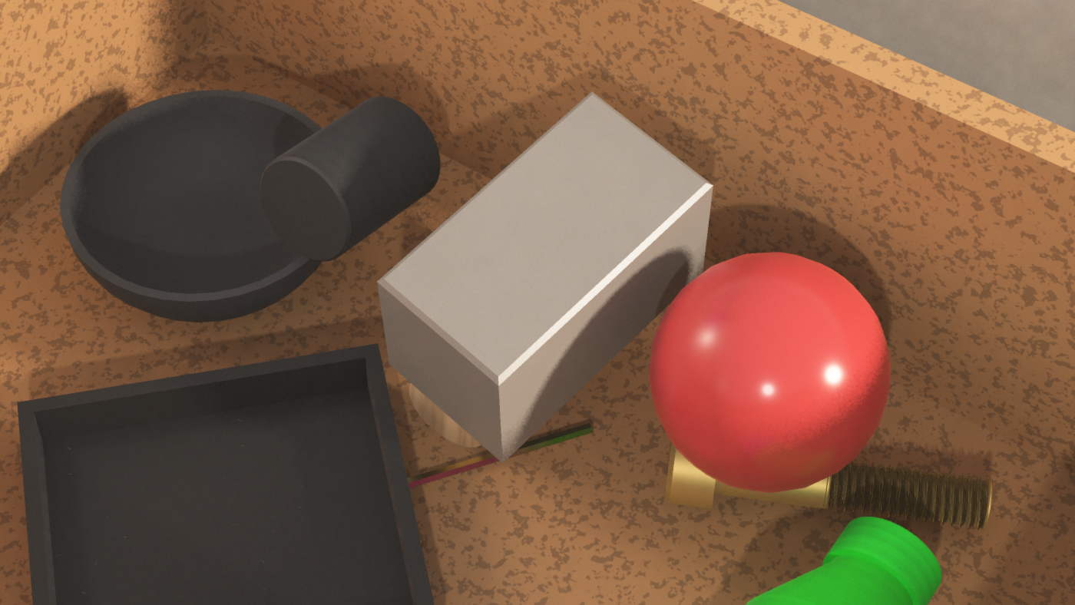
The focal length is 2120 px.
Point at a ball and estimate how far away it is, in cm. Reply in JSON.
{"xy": [769, 371], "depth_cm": 55.7}
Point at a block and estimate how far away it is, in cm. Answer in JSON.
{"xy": [545, 275], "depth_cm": 57.8}
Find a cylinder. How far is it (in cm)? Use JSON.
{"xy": [349, 178], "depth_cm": 62.1}
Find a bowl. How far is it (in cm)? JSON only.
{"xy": [186, 206], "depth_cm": 69.7}
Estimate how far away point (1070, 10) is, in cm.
78.3
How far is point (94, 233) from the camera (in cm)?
67.3
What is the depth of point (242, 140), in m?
0.698
